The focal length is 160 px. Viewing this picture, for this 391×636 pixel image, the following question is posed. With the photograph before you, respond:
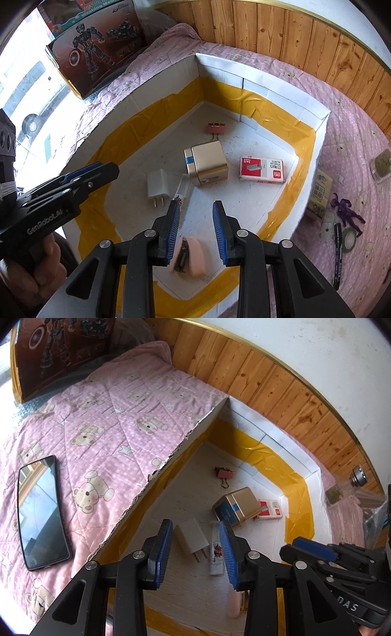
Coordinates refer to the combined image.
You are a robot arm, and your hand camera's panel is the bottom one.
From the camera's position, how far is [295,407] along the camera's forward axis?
487 millimetres

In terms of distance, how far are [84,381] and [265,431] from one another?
479 mm

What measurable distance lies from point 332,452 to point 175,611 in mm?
788

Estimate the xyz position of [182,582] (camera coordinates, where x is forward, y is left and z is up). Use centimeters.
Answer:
(17.5, 1.6, -13.3)

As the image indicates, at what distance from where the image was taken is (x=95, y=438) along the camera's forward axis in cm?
24.4

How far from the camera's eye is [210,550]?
207mm

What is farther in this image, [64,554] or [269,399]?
[269,399]

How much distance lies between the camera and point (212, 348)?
1.469 feet

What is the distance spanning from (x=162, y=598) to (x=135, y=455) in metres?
0.218

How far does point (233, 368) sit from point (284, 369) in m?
0.188

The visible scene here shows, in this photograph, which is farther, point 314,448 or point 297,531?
point 314,448

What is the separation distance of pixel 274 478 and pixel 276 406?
14.82 inches

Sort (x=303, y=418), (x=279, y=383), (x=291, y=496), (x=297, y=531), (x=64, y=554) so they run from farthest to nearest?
1. (x=303, y=418)
2. (x=279, y=383)
3. (x=291, y=496)
4. (x=297, y=531)
5. (x=64, y=554)

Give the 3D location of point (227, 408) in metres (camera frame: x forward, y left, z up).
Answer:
(0.255, -0.053, 0.115)

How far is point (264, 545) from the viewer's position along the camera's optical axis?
24.7cm

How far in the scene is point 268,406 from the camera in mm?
533

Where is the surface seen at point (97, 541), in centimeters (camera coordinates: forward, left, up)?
(16.2, 12.2, -7.9)

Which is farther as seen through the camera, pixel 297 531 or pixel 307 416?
pixel 307 416

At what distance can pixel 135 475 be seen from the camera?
236 mm

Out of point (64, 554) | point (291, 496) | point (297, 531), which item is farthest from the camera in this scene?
point (291, 496)

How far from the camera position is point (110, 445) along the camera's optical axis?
0.249 meters

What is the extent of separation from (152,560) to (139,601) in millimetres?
25

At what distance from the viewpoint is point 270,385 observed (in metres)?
0.472
